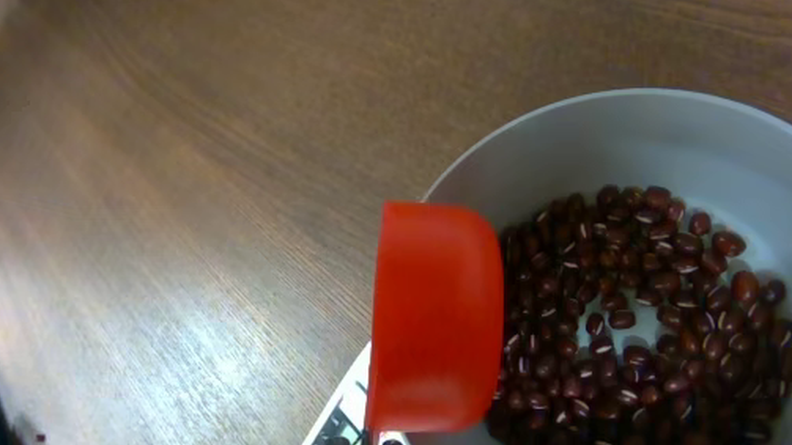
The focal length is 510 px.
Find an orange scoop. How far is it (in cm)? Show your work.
Location: (438, 275)
Endpoints: (429, 430), (446, 206)
Size in the image = sqrt((446 - 429)**2 + (430 - 206)**2) = 225 px
Actual size ~ 5.1 cm
Depth = focal length * actual size / size in the image = 510 * 5.1 / 225 = 11.6 cm
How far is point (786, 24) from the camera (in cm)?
18.8
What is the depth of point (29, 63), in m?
0.59
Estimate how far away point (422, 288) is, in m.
0.11
